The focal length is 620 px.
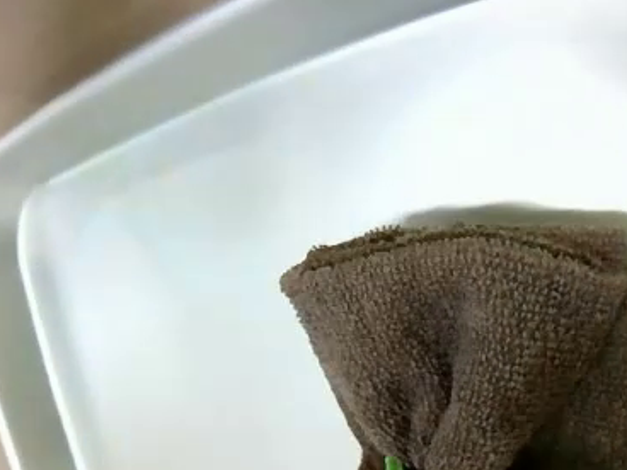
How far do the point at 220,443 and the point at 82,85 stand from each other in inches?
5.02

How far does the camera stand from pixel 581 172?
13.4 cm

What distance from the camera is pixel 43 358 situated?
253 millimetres

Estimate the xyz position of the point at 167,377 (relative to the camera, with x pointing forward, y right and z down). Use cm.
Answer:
(21.4, -5.2, 5.0)

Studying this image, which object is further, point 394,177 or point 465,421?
point 394,177

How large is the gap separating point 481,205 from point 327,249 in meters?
0.04

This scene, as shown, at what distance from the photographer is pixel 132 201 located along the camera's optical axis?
211 mm

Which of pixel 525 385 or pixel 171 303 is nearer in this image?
pixel 525 385

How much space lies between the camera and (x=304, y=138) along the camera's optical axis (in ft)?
0.56

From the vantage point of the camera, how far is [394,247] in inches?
5.18

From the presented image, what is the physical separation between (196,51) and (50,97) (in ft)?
0.31

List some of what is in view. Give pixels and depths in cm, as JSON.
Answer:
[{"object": "tray", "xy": [0, 397], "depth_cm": 23.9}, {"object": "cloth", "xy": [491, 326], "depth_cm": 11.7}]

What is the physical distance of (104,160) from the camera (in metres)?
0.21

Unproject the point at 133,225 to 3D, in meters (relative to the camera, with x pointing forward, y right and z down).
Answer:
(0.212, -0.063, -0.004)

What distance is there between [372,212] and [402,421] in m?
0.06

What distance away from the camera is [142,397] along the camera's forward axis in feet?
0.73

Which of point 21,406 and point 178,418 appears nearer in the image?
point 178,418

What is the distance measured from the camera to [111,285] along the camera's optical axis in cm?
22.3
